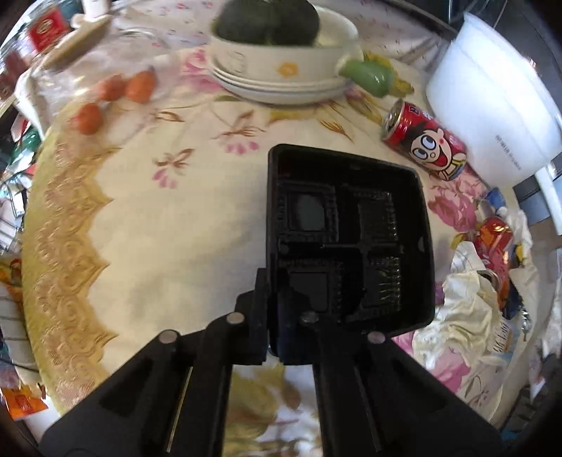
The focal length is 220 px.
Q: How far back from the lens is the surface at (x=255, y=225)? Reply in plain English.
A: The distance from the camera to the surface at (x=255, y=225) is 15.1 centimetres.
Q: Which is at a greater distance from the camera, the surface at (x=444, y=144) or the surface at (x=110, y=336)? Reply in plain English.
A: Checking the surface at (x=444, y=144) against the surface at (x=110, y=336), the farther from the camera turns out to be the surface at (x=444, y=144).
Q: Next, the distance between the surface at (x=405, y=232) and the surface at (x=110, y=336). Reply in plain English.
A: The estimated distance from the surface at (x=110, y=336) to the surface at (x=405, y=232) is 23.4 centimetres.
Q: Of the surface at (x=99, y=230) and the surface at (x=254, y=338), which sits deeper in the scene? Reply in plain English.
A: Checking the surface at (x=99, y=230) against the surface at (x=254, y=338), the farther from the camera turns out to be the surface at (x=99, y=230).
